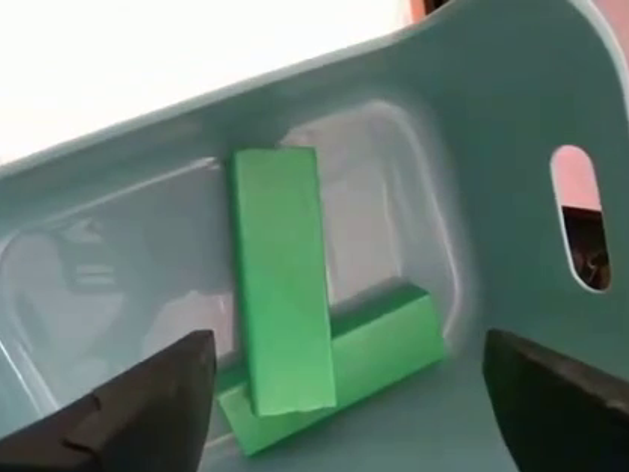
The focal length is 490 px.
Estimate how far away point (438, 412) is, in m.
0.18
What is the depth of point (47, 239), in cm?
17.1
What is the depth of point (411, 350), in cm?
19.8
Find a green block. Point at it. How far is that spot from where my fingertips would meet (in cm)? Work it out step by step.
Where the fingertips would meet: at (343, 355), depth ≈ 10.9 cm
Green block: at (276, 204), depth ≈ 16.6 cm
Ahead = object depth - fingertip depth = 16.6 - 10.9 = 5.7 cm
Right of the fingertips ≈ -1.7 cm
Down from the fingertips ≈ -4.1 cm
Total distance = √(ahead² + right² + down²) = √(5.7² + (-1.7)² + (-4.1)²) = 7.2 cm
